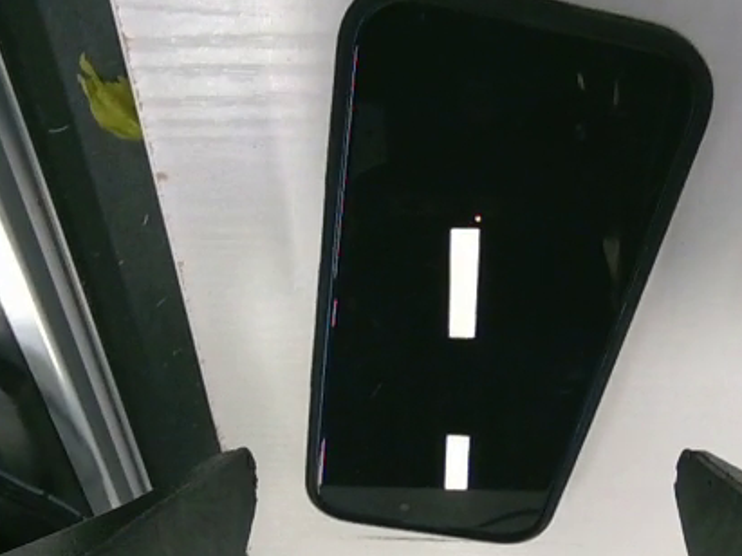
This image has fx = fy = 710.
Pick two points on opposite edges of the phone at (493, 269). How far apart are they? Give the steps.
Physical span ≈ 7.8 cm
Edge pixels: (324, 234), (638, 299)
Span in the image = √((638 - 324)² + (299 - 234)²) = 321 px
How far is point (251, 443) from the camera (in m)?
0.218
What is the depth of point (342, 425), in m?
0.201
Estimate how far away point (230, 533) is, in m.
0.135
